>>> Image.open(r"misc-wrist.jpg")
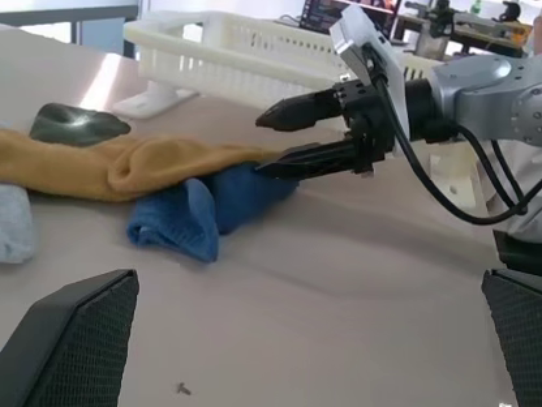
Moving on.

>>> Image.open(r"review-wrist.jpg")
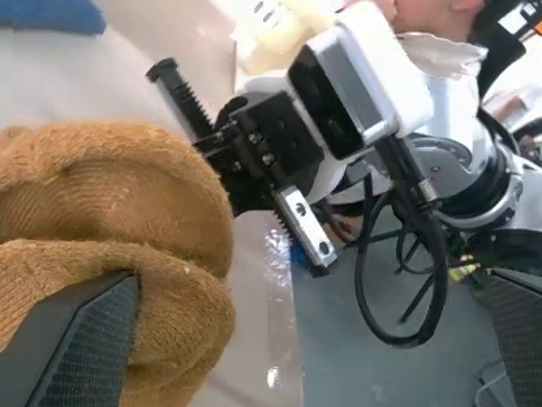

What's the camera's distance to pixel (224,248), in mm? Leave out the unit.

128

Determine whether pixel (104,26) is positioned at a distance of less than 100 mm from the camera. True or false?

false

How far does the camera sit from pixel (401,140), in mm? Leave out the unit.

177

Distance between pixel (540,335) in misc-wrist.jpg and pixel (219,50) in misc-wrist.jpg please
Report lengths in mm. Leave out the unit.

435

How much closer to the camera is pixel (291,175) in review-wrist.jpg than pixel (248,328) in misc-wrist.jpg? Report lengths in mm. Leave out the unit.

76

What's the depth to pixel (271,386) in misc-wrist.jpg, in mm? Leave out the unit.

248

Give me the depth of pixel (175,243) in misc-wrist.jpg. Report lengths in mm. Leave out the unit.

340

